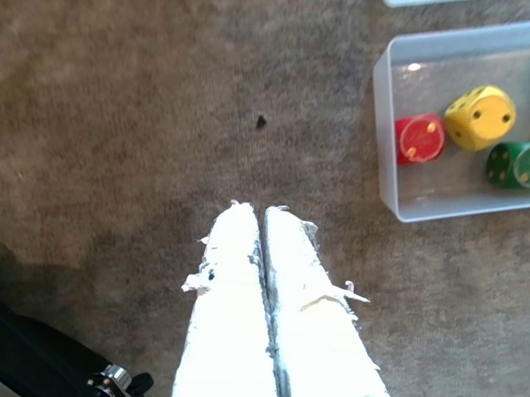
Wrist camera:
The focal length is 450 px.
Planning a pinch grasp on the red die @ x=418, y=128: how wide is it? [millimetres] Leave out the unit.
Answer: 49
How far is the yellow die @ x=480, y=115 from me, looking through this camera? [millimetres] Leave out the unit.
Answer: 445
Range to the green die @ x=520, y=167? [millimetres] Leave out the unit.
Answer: 456
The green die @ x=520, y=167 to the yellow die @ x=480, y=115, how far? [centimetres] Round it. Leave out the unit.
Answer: 7
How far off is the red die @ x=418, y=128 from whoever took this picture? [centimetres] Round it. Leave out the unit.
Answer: 45
